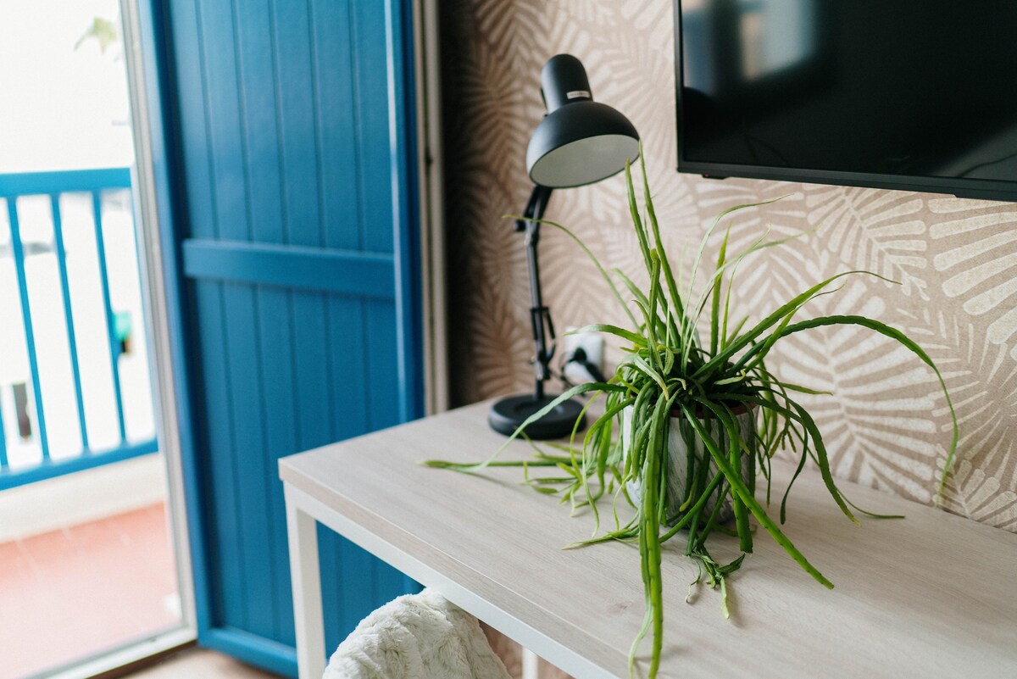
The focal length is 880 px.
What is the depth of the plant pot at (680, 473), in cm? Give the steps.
Edge pixels: (624, 458), (754, 458)
Physical size ≈ 16.2 cm
Apparent size = 754 - 624 = 130 px
Depth = focal length * physical size / apparent size = 880 * 16.2 / 130 = 109.7 cm
